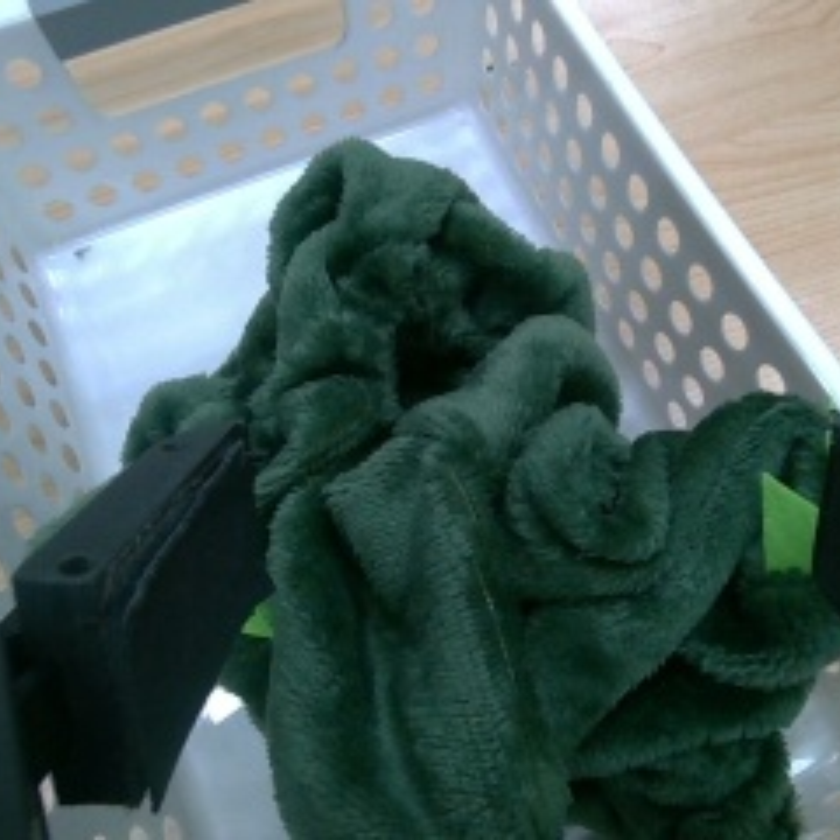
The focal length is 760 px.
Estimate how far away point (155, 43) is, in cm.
28.2
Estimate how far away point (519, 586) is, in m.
0.130
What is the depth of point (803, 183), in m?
0.258
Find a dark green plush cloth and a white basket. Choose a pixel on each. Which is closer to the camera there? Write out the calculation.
Dark green plush cloth: pixel (502, 519), depth ~ 12.8 cm
White basket: pixel (43, 208), depth ~ 23.0 cm
Depths: 12.8 < 23.0
Closer: dark green plush cloth
